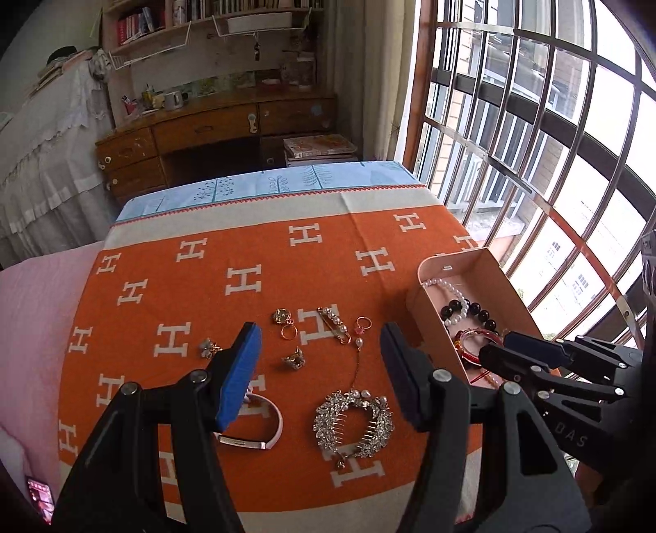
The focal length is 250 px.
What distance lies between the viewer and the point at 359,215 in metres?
0.41

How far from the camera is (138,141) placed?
0.84 metres

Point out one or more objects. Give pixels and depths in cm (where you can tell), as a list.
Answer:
- pink watch band (274,422)
- silver hair comb (328,422): 18.4 cm
- wooden desk (213,131): 94.1 cm
- pearl pin (334,323): 27.0 cm
- orange blanket (245,245): 35.4 cm

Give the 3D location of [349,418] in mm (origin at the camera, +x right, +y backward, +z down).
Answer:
(26, -197, 149)

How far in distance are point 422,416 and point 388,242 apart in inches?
12.47

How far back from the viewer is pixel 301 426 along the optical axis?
19.1 cm

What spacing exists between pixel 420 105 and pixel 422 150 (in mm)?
189

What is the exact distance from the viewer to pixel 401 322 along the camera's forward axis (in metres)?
0.27

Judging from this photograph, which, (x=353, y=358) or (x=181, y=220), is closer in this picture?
(x=353, y=358)

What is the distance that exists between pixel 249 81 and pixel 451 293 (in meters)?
1.59

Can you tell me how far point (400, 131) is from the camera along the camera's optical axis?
0.65m

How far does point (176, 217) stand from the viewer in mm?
404

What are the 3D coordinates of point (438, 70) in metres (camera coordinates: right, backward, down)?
(0.419, -0.645, -0.670)

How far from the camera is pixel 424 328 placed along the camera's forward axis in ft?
0.82

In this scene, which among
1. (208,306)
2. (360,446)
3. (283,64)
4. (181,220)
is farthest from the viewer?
(283,64)

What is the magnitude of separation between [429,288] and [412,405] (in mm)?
255

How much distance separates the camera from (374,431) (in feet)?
0.60

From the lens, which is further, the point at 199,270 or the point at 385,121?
the point at 385,121
